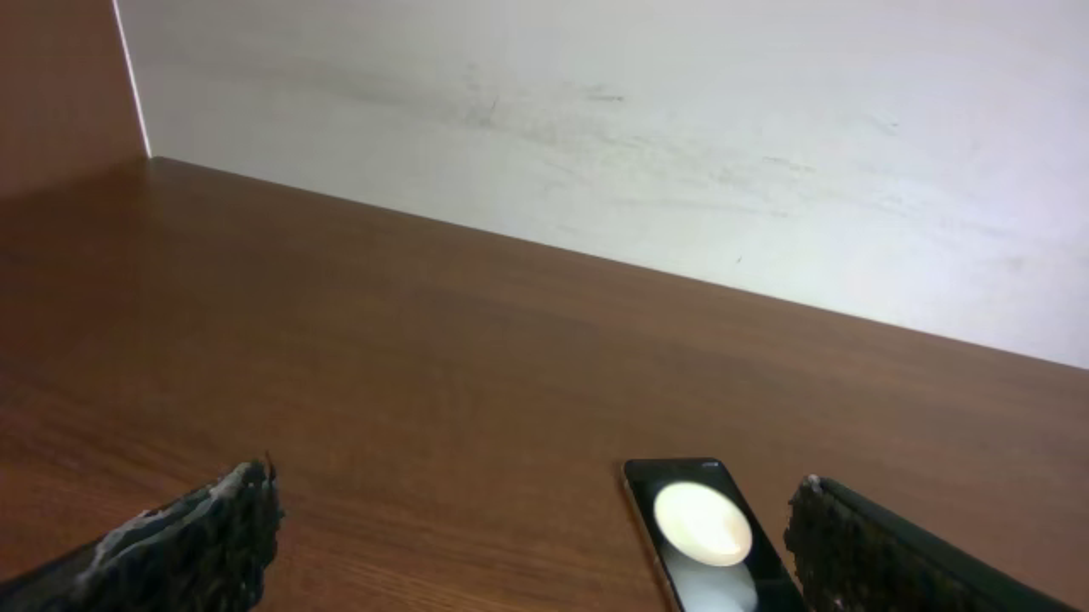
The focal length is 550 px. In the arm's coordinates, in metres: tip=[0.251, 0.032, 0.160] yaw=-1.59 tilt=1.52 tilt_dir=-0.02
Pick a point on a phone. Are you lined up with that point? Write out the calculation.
Phone: pixel (746, 587)
Spot straight below the gripper: below the image
Error right in the image ≈ 0.134 m
Error up in the image ≈ 0.113 m
Image right, in the arm's axes = (cos(yaw), sin(yaw)) = (cos(-1.59), sin(-1.59)) = (-0.019, -1.000)
Image up, in the arm's axes = (-sin(yaw), cos(yaw)) = (1.000, -0.019)
Move = error right · image right + error up · image up = 0.134 · (-0.019, -1.000) + 0.113 · (1.000, -0.019) = (0.110, -0.136) m
Goal = tip + move = (0.251, 0.032) + (0.110, -0.136) = (0.361, -0.104) m
Length of the move = √(0.110² + (-0.136)²) = 0.175 m
Lined up (within 0.02 m)? 0.175 ≥ 0.02, so no
